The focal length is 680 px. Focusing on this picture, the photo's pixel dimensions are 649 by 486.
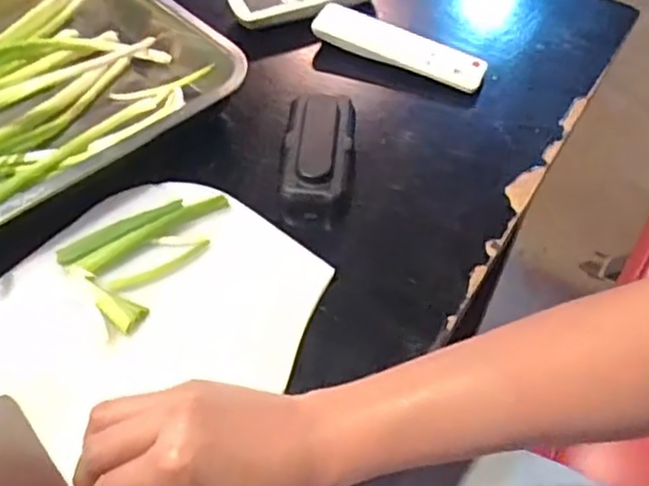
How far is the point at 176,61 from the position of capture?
561mm

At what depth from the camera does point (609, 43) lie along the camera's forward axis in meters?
0.579

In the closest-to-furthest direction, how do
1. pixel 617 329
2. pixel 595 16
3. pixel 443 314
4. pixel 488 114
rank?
pixel 617 329 < pixel 443 314 < pixel 488 114 < pixel 595 16

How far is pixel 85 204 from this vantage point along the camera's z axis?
0.462 meters

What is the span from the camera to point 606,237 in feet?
4.468

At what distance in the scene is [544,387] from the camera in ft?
1.042

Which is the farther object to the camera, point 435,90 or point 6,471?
point 435,90

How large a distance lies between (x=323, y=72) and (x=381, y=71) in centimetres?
4.9

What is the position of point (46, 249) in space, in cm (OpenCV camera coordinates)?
(-17.8, 0.4, 43.9)

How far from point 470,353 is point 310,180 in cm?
17.9

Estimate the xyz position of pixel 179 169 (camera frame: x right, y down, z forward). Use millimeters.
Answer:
(-102, -52, 482)

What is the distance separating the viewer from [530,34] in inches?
23.70

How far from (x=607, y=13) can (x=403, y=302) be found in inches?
14.34

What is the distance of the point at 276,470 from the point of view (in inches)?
12.58

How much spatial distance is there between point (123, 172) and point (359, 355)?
204mm

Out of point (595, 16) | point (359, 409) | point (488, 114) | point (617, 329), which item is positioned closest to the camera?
point (617, 329)

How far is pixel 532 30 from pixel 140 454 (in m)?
0.491

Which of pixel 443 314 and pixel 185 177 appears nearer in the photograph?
pixel 443 314

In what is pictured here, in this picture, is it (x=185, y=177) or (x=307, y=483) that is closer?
(x=307, y=483)

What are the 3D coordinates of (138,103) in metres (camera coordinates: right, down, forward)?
(-0.145, -0.109, 0.532)

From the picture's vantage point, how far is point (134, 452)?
1.002ft

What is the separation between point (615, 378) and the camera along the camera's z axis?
1.020 ft

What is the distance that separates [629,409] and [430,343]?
0.131 m
